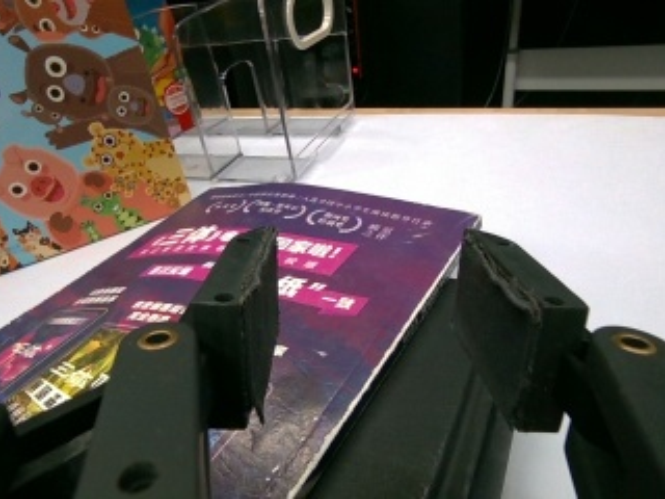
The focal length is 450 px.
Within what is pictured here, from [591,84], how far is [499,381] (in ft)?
6.140

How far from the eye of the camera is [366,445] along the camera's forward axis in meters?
0.130

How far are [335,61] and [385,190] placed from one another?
0.167 metres

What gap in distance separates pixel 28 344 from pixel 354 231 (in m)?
0.150

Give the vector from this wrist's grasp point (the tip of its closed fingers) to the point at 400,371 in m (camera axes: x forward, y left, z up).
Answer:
(0.038, -0.014, -0.032)

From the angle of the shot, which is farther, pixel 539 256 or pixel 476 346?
pixel 539 256

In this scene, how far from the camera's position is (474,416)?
134mm

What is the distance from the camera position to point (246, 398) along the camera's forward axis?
3.14 inches

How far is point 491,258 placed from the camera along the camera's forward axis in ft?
0.305

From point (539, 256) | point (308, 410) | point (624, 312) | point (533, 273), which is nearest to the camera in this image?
point (533, 273)

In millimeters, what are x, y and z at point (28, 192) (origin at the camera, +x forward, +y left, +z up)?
(297, 203, 38)

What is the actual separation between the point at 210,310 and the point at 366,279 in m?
0.110

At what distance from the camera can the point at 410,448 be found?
0.419 feet

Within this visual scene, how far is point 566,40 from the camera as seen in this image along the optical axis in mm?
1610

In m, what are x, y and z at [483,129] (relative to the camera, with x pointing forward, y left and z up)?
(0.401, -0.134, 0.106)

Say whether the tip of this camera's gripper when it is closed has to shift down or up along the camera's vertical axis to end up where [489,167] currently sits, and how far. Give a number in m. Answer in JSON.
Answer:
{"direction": "up", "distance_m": 0.071}

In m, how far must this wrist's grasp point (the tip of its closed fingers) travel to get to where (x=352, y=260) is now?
0.080

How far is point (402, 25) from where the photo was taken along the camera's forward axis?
1.749 meters

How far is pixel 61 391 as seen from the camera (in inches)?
6.11

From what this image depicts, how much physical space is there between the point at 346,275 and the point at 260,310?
98 mm

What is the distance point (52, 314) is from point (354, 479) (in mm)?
167

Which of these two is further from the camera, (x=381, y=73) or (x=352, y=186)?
(x=381, y=73)

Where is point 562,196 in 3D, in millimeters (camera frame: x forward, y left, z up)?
(295, -151, 35)

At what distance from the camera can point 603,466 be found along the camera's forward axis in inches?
2.59

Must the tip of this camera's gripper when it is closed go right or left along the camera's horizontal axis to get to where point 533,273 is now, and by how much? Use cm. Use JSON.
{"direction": "right", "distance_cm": 2.9}

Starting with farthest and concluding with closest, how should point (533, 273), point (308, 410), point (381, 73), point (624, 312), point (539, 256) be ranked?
point (381, 73)
point (539, 256)
point (624, 312)
point (308, 410)
point (533, 273)

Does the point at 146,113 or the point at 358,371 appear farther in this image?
the point at 146,113
